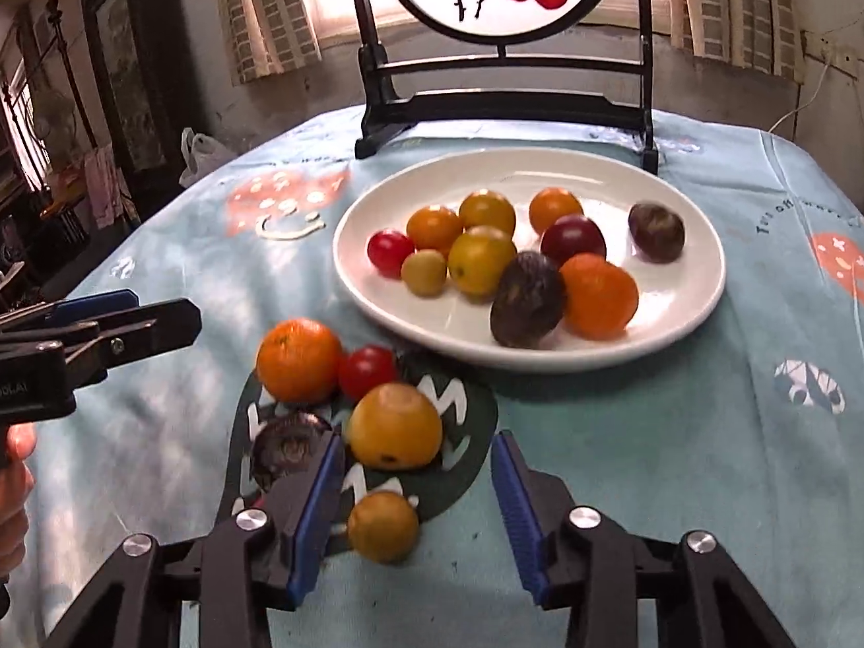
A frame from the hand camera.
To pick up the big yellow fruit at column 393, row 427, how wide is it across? 3.9 cm
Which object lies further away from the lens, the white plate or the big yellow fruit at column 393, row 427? The white plate
